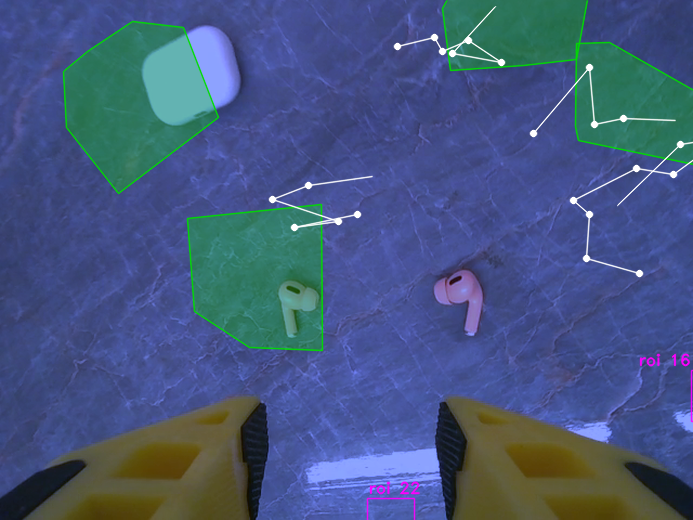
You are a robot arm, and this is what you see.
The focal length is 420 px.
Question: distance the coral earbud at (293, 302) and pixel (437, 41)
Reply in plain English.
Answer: Roughly 155 mm.

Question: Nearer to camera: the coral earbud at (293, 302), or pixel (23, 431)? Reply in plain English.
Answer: The coral earbud at (293, 302) is nearer the lens.

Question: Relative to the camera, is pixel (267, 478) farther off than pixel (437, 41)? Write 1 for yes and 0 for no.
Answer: 1

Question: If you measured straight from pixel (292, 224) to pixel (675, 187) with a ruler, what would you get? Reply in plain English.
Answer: Best guess: 186 mm.

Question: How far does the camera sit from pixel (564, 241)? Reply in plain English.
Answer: That's 199 mm.

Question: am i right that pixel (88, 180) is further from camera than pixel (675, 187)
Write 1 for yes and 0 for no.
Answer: 1

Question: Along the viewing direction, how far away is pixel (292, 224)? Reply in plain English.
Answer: Roughly 244 mm from the viewpoint.

